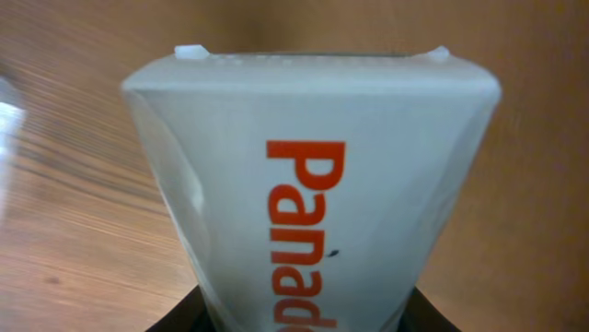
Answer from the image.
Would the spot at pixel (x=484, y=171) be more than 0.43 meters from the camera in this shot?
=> No
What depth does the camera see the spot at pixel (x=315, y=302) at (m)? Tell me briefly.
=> From the viewpoint of this photo, the spot at pixel (x=315, y=302) is 0.069 meters away.
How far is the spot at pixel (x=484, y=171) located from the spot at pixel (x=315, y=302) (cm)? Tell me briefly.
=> Between the spot at pixel (x=484, y=171) and the spot at pixel (x=315, y=302), the distance is 23.9 centimeters.
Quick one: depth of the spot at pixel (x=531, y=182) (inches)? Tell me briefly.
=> The camera sees the spot at pixel (x=531, y=182) at a depth of 10.2 inches.
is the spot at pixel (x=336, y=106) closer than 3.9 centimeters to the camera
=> No
